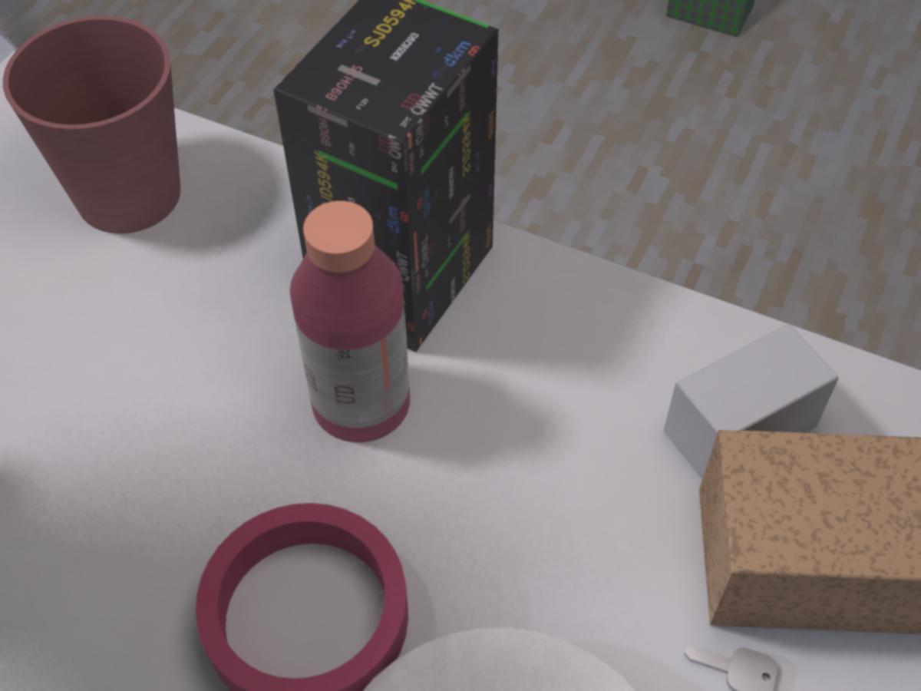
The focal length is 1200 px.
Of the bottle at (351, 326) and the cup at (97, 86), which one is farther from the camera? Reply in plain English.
Comparing how far the cup at (97, 86) and the bottle at (351, 326) are from the camera, the farther is the cup.
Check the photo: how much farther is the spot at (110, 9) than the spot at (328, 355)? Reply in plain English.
The depth offset of the spot at (110, 9) relative to the spot at (328, 355) is 171.7 cm.
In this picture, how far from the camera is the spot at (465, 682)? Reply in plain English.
The photo places the spot at (465, 682) at a depth of 53.6 cm.
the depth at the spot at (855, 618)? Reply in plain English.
The photo places the spot at (855, 618) at a depth of 54.7 cm.
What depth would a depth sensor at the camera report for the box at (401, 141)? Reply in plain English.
Relative to the camera, the box at (401, 141) sits at a depth of 52.3 cm.
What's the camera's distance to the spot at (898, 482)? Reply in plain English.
The depth of the spot at (898, 482) is 53.8 cm.
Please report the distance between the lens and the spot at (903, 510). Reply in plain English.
The spot at (903, 510) is at a depth of 53.0 cm.
